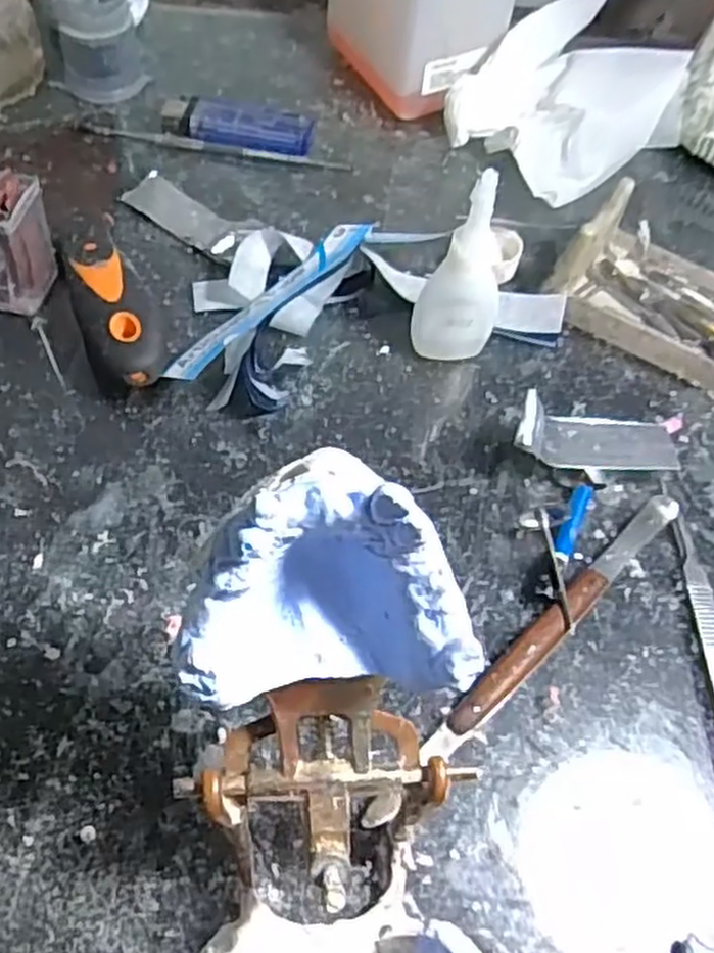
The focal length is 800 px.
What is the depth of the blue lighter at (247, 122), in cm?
43.7
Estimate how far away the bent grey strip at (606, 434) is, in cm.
32.4
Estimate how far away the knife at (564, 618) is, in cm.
29.1
